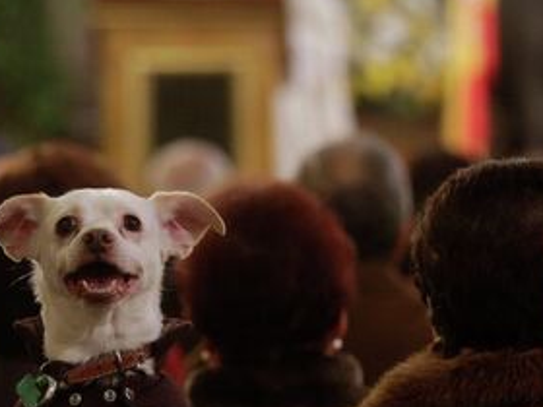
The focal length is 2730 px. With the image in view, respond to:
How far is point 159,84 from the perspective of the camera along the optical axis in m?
10.8

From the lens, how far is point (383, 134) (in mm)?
13813

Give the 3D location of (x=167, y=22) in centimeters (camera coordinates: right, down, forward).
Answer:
(-41, -72, 1084)

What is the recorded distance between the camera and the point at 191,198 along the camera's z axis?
351 centimetres

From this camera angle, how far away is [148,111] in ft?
35.5

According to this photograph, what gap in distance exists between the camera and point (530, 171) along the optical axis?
10.6ft

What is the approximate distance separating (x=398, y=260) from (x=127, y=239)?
2.20 m

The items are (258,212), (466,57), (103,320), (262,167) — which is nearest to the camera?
(103,320)

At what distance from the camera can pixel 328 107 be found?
12751mm

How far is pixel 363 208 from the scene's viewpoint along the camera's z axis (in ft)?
18.1

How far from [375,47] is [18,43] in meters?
2.04

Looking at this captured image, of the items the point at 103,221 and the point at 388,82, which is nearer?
the point at 103,221

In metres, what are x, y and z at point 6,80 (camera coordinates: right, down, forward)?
(-1.40, -0.65, 14.43)

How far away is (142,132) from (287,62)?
4.18ft

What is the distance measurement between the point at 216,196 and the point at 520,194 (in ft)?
3.91

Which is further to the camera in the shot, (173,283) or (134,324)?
(173,283)

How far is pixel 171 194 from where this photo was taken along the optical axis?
3526 millimetres

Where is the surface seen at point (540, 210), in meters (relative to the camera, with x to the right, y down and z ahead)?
(0.31, 0.01, 3.17)

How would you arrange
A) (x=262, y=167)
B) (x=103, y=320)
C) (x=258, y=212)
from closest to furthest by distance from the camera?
(x=103, y=320), (x=258, y=212), (x=262, y=167)

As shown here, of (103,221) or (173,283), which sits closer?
(103,221)

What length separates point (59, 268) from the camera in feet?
11.2

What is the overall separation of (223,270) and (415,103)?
31.6 ft

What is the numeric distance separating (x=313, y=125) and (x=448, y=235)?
31.2 feet
